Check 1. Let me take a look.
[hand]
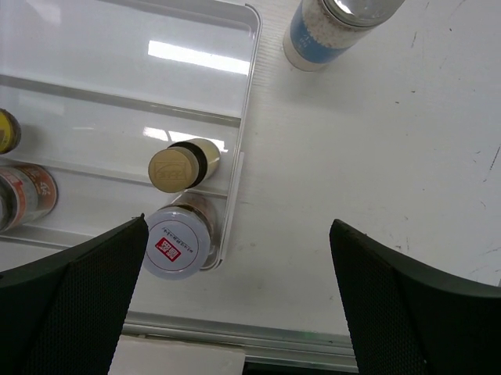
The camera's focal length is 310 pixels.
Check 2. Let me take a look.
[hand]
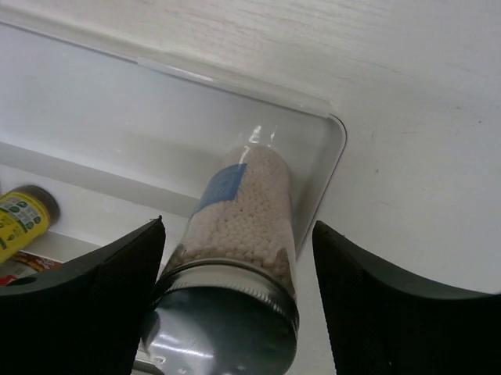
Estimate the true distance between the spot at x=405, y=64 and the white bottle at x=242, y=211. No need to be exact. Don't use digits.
Fifteen centimetres
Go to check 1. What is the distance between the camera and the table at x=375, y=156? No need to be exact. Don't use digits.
Thirty-six centimetres
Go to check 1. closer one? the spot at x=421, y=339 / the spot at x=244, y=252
The spot at x=421, y=339
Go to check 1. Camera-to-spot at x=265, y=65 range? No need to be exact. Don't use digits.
Thirty-three centimetres
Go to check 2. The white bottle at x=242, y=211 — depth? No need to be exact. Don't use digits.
Fourteen centimetres
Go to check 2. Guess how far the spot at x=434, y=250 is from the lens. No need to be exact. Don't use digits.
Twenty-seven centimetres
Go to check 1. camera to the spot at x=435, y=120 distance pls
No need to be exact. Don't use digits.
Thirty-five centimetres
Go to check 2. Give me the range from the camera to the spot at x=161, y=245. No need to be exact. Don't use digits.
Fourteen centimetres
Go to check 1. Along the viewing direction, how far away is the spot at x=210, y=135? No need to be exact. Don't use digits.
Thirty-four centimetres
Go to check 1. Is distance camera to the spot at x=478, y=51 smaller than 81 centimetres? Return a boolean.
True
